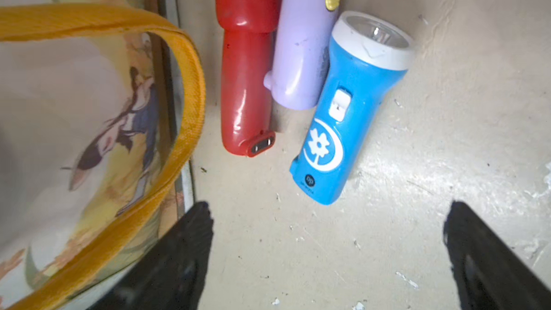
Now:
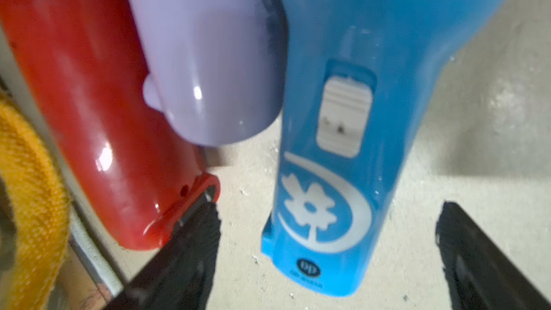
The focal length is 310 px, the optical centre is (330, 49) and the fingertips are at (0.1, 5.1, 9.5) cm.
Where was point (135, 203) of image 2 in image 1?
[243, 126]
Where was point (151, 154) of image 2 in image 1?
[256, 108]
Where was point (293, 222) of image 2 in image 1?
[309, 152]
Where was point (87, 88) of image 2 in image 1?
[246, 69]
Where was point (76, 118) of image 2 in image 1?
[236, 80]
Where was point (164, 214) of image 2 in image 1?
[251, 138]
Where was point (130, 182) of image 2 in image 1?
[245, 115]
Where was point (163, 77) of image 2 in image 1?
[279, 73]
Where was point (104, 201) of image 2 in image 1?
[229, 121]
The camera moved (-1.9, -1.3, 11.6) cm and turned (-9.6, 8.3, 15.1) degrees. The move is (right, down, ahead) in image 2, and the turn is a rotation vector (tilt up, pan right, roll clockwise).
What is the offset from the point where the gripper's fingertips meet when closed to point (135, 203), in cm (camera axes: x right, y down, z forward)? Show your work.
In image 1: (243, 126)
Lens distortion: small
With the camera's turn undone = (243, 126) rotated by (9.6, -8.3, -15.1) degrees = (214, 101)
Shift in y = 101 - 203 = -102 px
Pixels from centre = 101 - 49 = 52 px
Depth = (focal length × move down - pixels from centre × move ahead) / shift = (310 × (-1.3) - 52 × 11.6) / (-102) = (-403 - 603.2) / (-102) = -1006.2 / (-102) = 9.9 cm
Right of the camera ≈ -6.2 cm
Down from the camera ≈ 4.6 cm
From the fingertips = (right, down, depth) - fingertips = (-6.2, 4.6, 9.9) - (0.1, 5.1, 9.5) = (-6.3, -0.5, 0.4) cm
Is that point where the fingertips would close? no
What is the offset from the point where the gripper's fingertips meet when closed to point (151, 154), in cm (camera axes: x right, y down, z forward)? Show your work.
In image 1: (256, 108)
Lens distortion: small
With the camera's turn undone = (256, 108) rotated by (9.6, -8.3, -15.1) degrees = (221, 81)
Shift in y = 81 - 154 = -73 px
Pixels from centre = 81 - 49 = 32 px
Depth = (focal length × move down - pixels from centre × move ahead) / shift = (310 × (-1.3) - 32 × 11.6) / (-73) = (-403 - 371.2) / (-73) = -774.2 / (-73) = 10.6 cm
Right of the camera ≈ -6.1 cm
Down from the camera ≈ 3.4 cm
From the fingertips = (right, down, depth) - fingertips = (-6.1, 3.4, 10.6) - (0.1, 5.1, 9.5) = (-6.2, -1.7, 1.1) cm
Is that point where the fingertips would close? no
